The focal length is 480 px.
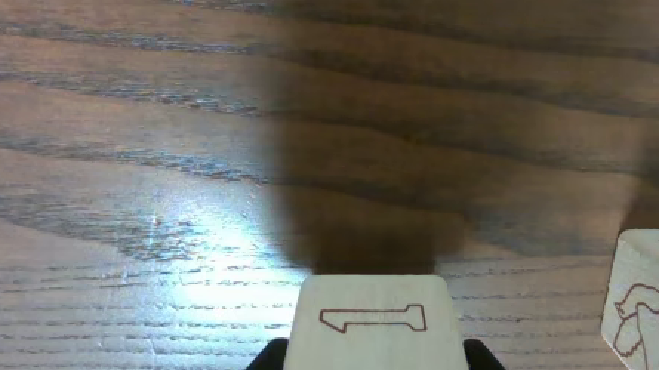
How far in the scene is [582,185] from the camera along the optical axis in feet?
0.346

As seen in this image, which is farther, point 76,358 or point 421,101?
point 76,358

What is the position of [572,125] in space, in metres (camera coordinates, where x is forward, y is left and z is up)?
(0.102, -0.054, 0.013)

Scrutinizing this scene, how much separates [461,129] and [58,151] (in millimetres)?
87

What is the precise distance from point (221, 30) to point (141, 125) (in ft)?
0.088

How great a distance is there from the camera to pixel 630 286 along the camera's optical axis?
103mm

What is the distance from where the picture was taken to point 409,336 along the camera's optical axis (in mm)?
82

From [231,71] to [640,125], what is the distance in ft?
0.294

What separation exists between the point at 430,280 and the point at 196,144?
0.058 meters

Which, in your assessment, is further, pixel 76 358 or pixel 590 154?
pixel 76 358

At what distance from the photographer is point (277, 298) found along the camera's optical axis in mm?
117

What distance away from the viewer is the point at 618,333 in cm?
10.7

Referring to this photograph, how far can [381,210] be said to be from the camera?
10.9 cm

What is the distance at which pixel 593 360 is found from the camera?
118 mm

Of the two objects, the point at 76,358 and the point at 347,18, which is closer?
the point at 347,18

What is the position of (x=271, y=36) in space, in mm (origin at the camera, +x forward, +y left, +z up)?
(100, 11, 30)

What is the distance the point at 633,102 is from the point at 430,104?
0.045m

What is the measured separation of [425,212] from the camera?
0.358 ft

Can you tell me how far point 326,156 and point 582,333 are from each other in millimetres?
79

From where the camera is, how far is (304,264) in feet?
0.374

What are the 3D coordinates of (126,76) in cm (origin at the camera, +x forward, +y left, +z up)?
(10.4, 4.2, 2.2)
